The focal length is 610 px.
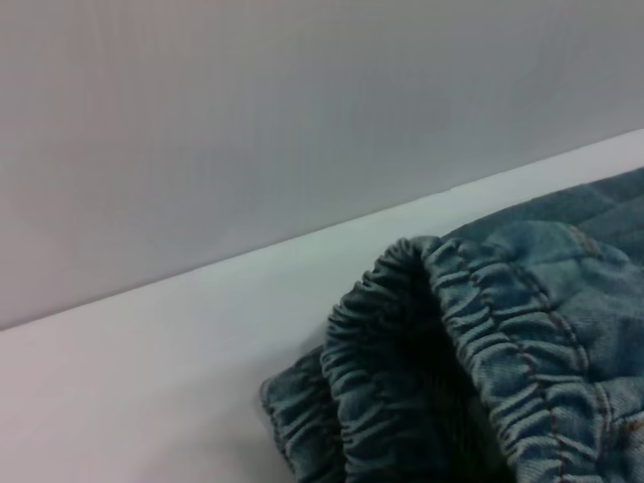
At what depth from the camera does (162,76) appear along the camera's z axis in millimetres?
230

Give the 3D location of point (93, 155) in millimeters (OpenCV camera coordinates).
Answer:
(-87, -35, 241)

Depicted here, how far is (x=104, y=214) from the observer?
0.865 feet

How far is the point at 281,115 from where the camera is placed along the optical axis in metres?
0.265

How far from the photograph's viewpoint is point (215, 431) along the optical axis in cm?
25.3

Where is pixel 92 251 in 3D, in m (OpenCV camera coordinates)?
(-0.100, 0.003, 0.274)

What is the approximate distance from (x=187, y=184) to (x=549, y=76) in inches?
7.73

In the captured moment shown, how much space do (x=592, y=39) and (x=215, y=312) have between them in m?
0.235

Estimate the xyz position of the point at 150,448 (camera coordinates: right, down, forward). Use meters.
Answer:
(-0.066, 0.082, 0.246)

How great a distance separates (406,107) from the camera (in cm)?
29.4

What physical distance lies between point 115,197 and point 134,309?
0.195 ft

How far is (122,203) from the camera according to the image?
0.864 ft

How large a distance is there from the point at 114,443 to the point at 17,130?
126mm

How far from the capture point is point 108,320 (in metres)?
0.287

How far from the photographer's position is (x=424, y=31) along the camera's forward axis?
266 millimetres

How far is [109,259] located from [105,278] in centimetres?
1.2

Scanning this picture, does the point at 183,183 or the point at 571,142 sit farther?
the point at 571,142

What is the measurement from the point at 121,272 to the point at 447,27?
185mm

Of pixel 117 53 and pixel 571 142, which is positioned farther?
pixel 571 142

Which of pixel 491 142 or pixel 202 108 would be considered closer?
pixel 202 108

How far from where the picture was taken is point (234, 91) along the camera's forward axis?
0.247 meters
